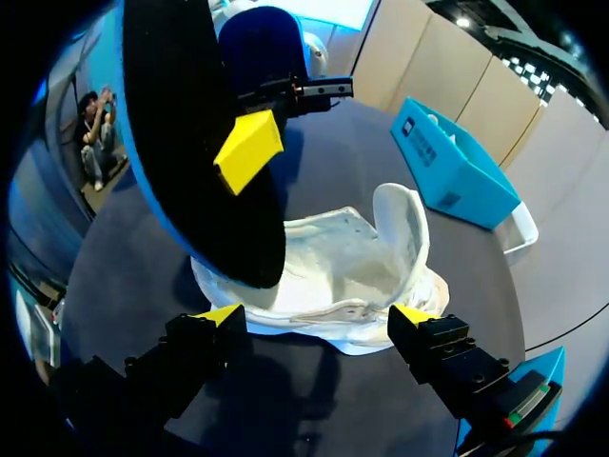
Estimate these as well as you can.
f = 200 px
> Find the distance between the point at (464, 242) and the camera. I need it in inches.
14.3
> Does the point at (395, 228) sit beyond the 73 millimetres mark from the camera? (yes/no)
yes
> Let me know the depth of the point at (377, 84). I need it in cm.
150.5
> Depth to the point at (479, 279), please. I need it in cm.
31.5
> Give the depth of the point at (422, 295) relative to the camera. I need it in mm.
158
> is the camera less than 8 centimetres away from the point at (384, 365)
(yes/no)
no
